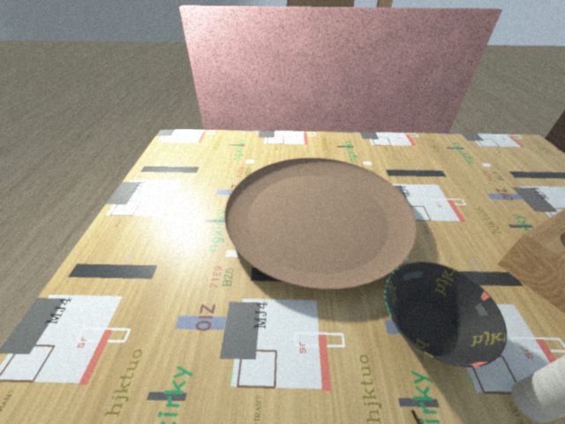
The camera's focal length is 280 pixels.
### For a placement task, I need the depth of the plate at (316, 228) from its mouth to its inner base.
~1.4 cm

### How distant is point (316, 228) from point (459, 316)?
~15.7 cm

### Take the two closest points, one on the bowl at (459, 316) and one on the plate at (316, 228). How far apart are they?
~1.5 cm

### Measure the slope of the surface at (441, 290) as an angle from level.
~61°

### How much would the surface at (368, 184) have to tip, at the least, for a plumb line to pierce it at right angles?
~21°

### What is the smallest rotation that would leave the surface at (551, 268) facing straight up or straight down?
~90°

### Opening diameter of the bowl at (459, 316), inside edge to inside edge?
~8.5 cm

